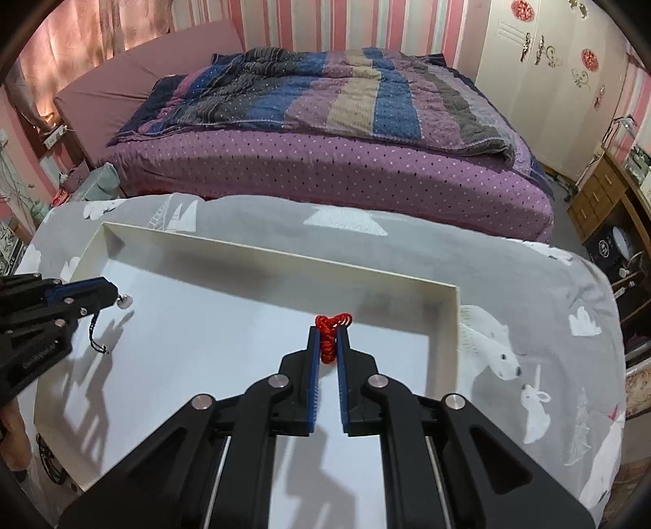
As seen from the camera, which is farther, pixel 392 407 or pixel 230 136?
pixel 230 136

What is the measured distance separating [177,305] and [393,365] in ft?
0.555

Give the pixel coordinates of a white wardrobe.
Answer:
(541, 81)

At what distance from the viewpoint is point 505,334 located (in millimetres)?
160

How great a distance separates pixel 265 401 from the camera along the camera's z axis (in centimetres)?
6.2

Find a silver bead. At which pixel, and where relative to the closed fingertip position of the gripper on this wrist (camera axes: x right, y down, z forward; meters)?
(128, 301), offset (-0.178, -0.006, 0.042)

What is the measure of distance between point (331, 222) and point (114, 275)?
0.745 feet

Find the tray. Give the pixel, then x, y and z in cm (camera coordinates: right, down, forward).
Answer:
(447, 325), at (7.9, 3.8, 14.7)

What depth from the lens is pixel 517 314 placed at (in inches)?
6.67

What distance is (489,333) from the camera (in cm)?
16.2

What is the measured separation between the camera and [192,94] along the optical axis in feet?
3.270

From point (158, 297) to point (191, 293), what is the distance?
0.115 ft

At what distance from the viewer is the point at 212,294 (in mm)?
181

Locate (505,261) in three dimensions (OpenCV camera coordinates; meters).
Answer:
(0.174, -0.006, 0.199)

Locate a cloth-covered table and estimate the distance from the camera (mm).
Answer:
(529, 309), 171 mm

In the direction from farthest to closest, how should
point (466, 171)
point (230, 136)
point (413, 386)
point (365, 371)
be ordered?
point (230, 136), point (466, 171), point (413, 386), point (365, 371)

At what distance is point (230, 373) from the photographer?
0.494 ft

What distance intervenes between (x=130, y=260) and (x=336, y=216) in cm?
21.0

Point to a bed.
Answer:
(325, 162)

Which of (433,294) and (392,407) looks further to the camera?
(433,294)

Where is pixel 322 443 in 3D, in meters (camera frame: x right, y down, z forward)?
(-0.003, 0.110, 0.129)

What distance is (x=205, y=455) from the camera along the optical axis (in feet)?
0.142
